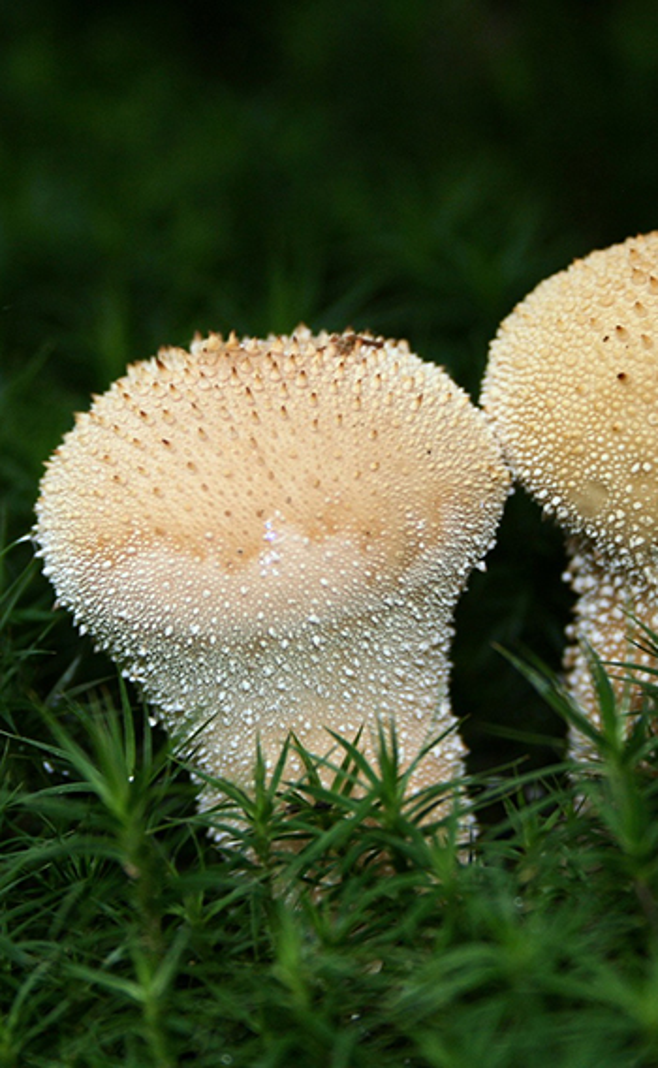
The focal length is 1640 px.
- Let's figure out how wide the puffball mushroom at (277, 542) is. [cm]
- about 4.2 cm
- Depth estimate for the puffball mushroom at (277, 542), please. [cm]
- about 14.8 cm
